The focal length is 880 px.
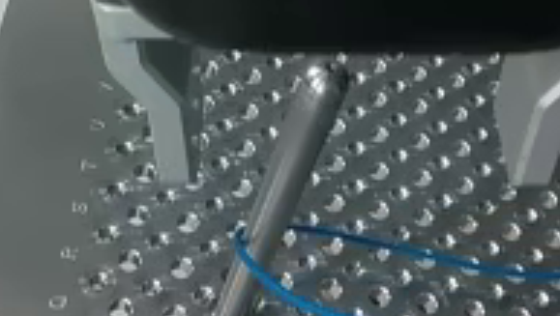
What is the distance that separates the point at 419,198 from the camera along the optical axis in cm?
38.5

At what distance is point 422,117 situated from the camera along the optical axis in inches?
16.11

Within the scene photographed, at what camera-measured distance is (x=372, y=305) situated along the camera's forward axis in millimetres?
353

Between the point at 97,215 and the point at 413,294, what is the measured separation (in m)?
0.13

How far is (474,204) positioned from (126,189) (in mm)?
152

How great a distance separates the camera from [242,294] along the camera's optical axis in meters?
0.30

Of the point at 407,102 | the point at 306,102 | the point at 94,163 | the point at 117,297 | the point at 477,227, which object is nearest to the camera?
the point at 306,102

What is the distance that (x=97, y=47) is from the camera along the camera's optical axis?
39.2 cm

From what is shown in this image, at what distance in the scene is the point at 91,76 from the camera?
1.255 ft

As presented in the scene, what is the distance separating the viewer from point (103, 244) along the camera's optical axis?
0.34 meters

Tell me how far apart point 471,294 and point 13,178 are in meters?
0.19

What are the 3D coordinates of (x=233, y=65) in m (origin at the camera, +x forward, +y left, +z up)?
(0.402, 0.021, 0.043)

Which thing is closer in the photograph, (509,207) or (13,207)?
(13,207)

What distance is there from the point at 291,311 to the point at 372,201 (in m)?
0.06

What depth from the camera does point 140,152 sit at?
367mm

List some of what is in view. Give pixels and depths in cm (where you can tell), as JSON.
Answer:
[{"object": "upright post", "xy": [277, 186], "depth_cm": 24.0}, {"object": "blue cable", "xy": [541, 276]}]

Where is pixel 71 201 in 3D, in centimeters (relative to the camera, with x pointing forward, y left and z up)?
(34.9, 8.2, -1.7)

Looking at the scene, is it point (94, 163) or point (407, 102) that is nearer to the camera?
point (94, 163)
